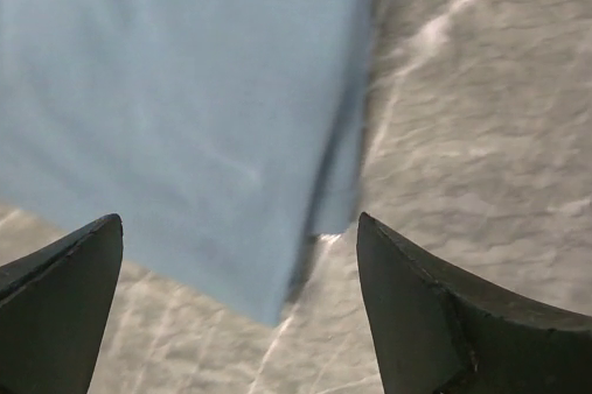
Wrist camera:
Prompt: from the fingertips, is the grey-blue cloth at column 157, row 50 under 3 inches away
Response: no

